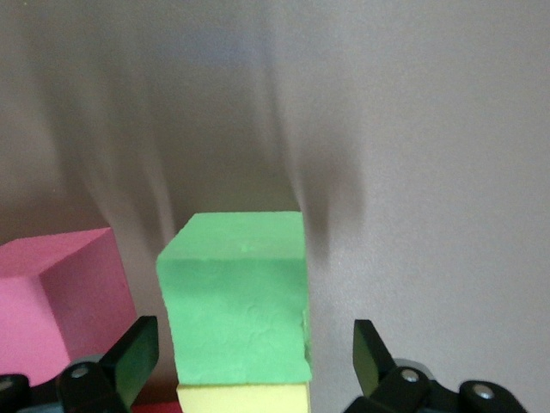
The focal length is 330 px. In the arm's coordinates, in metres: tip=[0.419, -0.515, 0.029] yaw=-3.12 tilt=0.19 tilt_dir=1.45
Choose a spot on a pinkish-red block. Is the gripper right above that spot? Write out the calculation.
Pinkish-red block: pixel (51, 302)
Spot straight below the gripper: (256, 336)
Error right in the picture ≈ -0.083 m
Error up in the picture ≈ 0.031 m
Picture right, in the arm's axes = (cos(yaw), sin(yaw)) = (cos(-3.12), sin(-3.12)) = (-1.000, -0.022)
Picture up, in the arm's axes = (-sin(yaw), cos(yaw)) = (0.022, -1.000)
Move = error right × picture right + error up × picture up = -0.083 × (-1.000, -0.022) + 0.031 × (0.022, -1.000) = (0.084, -0.029) m
Goal = tip + move = (0.419, -0.515) + (0.084, -0.029) = (0.503, -0.544) m
Distance to move = √(0.084² + (-0.029)²) = 0.089 m
Lined up (within 0.02 m)? 0.089 ≥ 0.02, so no
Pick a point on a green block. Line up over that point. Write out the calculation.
Green block: pixel (236, 297)
Spot straight below the gripper: (256, 336)
Error right in the picture ≈ -0.003 m
Error up in the picture ≈ 0.037 m
Picture right, in the arm's axes = (cos(yaw), sin(yaw)) = (cos(-3.12), sin(-3.12)) = (-1.000, -0.022)
Picture up, in the arm's axes = (-sin(yaw), cos(yaw)) = (0.022, -1.000)
Move = error right × picture right + error up × picture up = -0.003 × (-1.000, -0.022) + 0.037 × (0.022, -1.000) = (0.004, -0.037) m
Goal = tip + move = (0.419, -0.515) + (0.004, -0.037) = (0.423, -0.552) m
Distance to move = √(0.004² + (-0.037)²) = 0.037 m
Lined up to begin with (within 0.02 m)? 0.037 ≥ 0.02, so no
